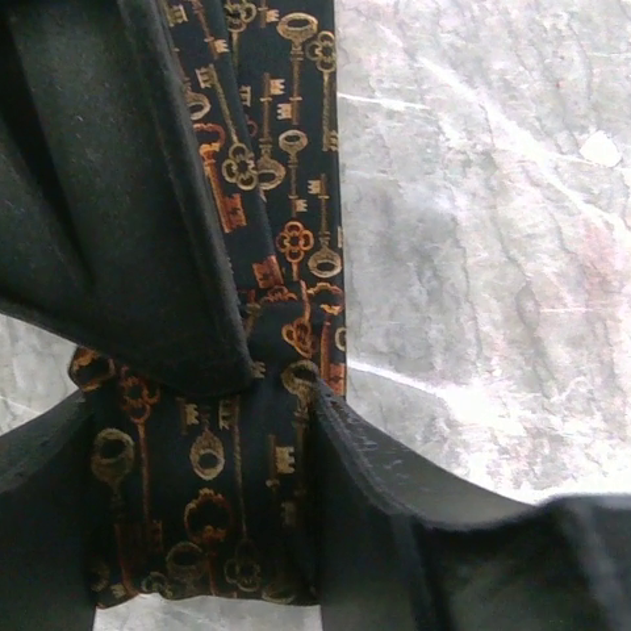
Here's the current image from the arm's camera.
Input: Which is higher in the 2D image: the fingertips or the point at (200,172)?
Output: The point at (200,172) is higher in the 2D image.
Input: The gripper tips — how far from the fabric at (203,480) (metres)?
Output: The fabric is located 0.040 m from the end effector's fingertips.
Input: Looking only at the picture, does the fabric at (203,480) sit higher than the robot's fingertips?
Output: No.
